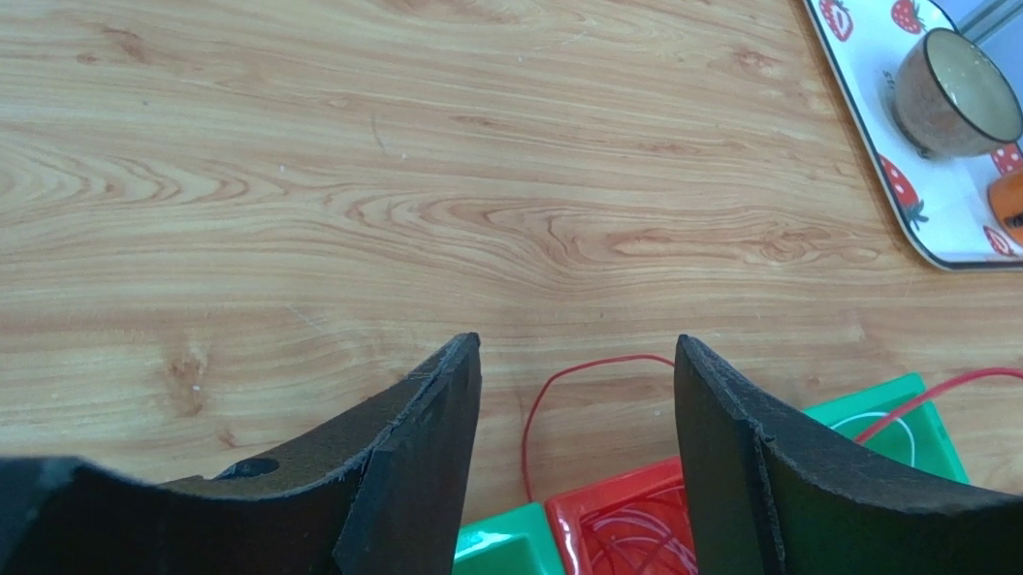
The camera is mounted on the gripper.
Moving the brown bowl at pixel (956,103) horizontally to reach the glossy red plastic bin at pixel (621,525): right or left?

left

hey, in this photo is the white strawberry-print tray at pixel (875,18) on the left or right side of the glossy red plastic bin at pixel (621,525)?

right

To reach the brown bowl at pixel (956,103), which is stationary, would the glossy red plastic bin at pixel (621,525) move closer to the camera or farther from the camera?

farther

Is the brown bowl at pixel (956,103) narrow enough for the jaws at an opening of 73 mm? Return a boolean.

false

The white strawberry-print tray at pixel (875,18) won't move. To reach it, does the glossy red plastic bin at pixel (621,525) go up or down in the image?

up

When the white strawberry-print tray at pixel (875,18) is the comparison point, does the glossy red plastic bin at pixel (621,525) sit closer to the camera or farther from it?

closer

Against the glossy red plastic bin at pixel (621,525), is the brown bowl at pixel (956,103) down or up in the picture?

up

